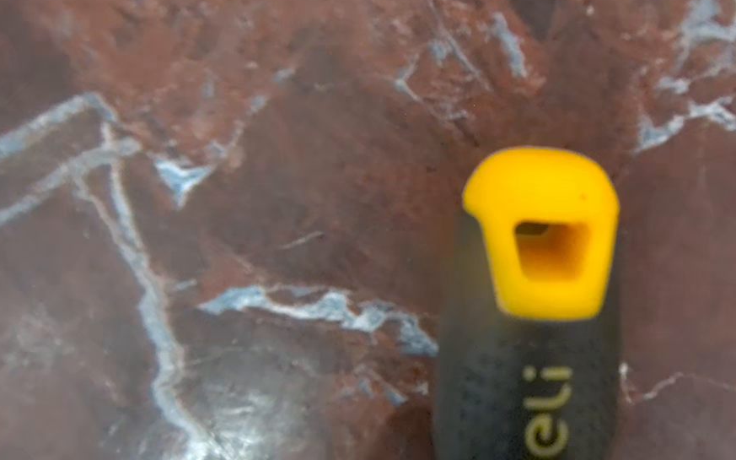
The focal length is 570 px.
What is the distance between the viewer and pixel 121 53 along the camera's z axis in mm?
95

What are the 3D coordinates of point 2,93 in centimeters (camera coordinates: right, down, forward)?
(-5.3, -2.0, 9.9)

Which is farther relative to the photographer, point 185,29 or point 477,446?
point 185,29

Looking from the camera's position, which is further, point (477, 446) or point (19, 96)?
point (19, 96)

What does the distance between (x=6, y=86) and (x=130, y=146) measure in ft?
0.064

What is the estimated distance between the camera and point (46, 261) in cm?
10.3

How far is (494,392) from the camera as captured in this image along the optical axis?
0.069 metres

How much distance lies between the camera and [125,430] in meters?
0.106

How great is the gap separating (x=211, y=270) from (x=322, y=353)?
22 millimetres

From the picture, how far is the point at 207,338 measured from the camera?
0.101 metres

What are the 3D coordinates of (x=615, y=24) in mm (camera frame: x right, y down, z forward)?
(38, -30, 81)

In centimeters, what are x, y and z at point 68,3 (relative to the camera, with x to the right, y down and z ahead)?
(-4.3, -3.2, 9.5)

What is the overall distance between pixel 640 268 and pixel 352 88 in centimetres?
5.4

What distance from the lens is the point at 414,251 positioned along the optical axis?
9.3cm

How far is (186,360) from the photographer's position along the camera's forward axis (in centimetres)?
10.2

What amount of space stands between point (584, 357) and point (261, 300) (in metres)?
0.054

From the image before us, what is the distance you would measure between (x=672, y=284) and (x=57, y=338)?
0.329ft

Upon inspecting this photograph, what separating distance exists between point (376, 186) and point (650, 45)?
0.048 m

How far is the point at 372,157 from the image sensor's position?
0.299 feet

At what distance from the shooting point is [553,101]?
0.085 m
